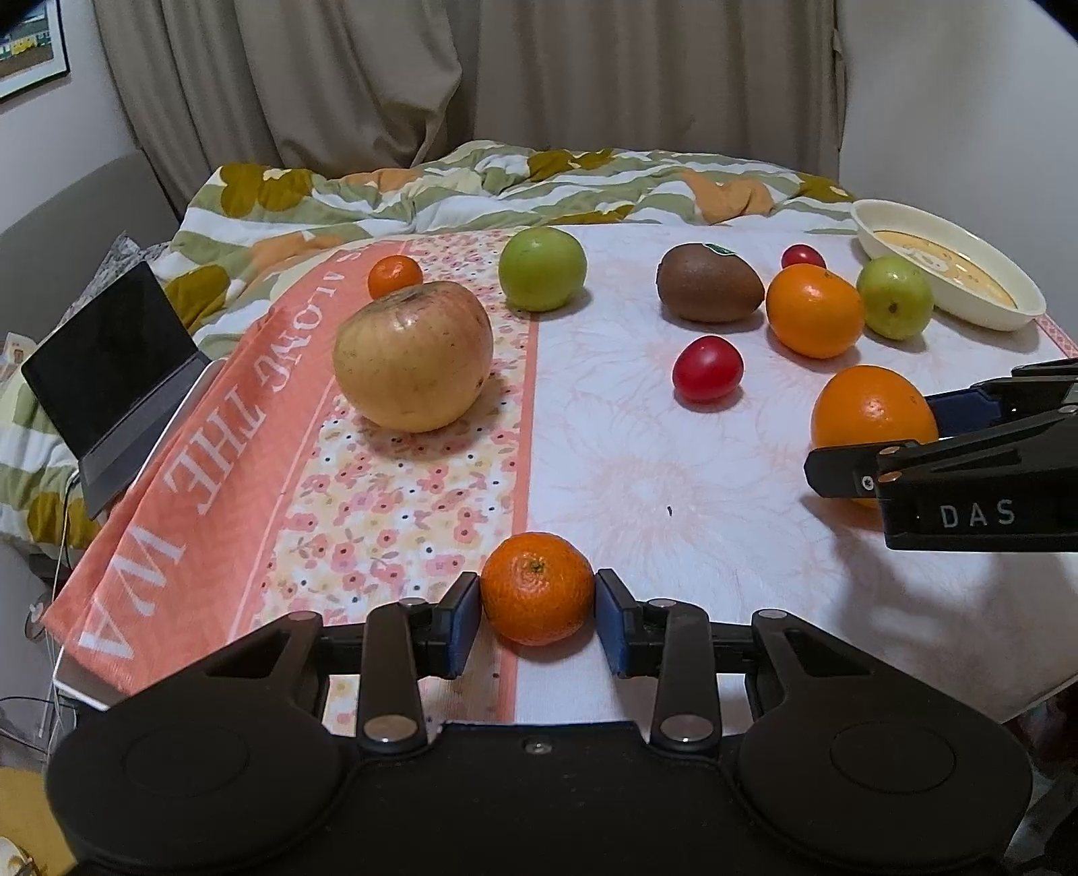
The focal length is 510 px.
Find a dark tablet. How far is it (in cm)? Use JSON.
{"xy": [111, 377], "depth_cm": 58.7}
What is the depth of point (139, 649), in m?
0.133
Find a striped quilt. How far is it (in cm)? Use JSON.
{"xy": [512, 185], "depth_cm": 100.1}
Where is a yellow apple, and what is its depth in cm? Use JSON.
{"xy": [412, 357], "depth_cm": 18.7}
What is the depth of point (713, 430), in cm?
21.4
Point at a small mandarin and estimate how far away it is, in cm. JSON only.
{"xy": [537, 587], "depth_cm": 13.8}
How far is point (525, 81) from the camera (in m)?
1.092
